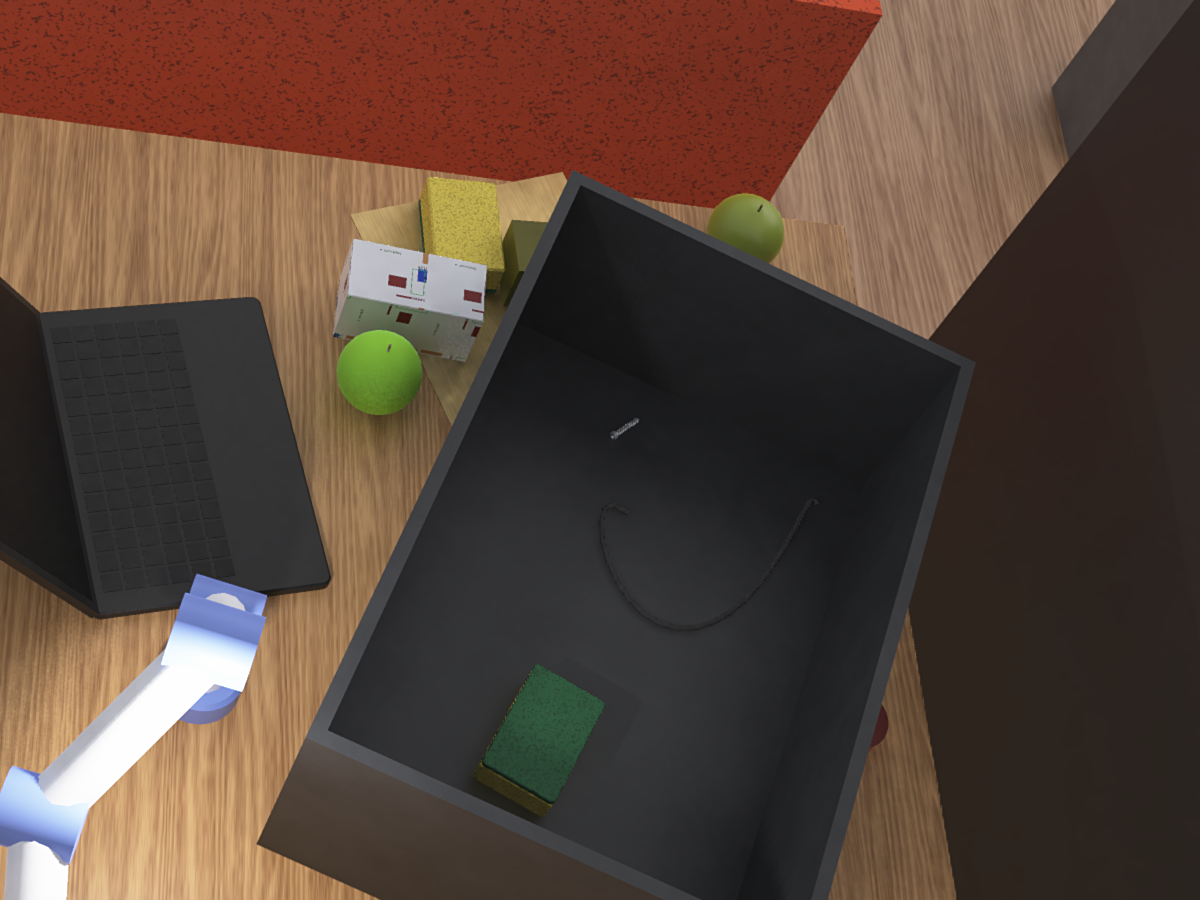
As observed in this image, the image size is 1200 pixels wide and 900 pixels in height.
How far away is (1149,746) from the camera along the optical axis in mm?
1865

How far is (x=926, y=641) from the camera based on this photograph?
2.315 metres

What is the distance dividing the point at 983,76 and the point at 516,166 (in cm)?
128.6

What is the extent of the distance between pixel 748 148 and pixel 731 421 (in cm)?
47.2

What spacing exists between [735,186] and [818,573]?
24.86 inches

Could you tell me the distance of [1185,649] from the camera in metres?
1.824

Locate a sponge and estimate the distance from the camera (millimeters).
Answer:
(463, 224), 1950 millimeters

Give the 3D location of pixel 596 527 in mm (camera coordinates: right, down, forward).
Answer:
(-3, 71, 1862)

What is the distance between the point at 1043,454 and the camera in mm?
2100

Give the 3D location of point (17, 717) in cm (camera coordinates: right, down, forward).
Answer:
(-46.4, 21.3, 161.1)

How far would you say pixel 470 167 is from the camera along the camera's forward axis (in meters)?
2.308

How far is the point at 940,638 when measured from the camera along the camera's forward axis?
228.3 centimetres

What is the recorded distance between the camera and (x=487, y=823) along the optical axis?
1.452 metres

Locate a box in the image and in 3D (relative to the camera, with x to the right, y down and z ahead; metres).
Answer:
(411, 298), at (-0.172, -0.139, 1.848)

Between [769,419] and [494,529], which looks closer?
[494,529]

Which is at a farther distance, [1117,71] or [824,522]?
[1117,71]

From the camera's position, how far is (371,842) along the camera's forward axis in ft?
5.058

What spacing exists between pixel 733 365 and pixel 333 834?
610 millimetres

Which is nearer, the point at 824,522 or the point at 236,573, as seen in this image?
the point at 236,573
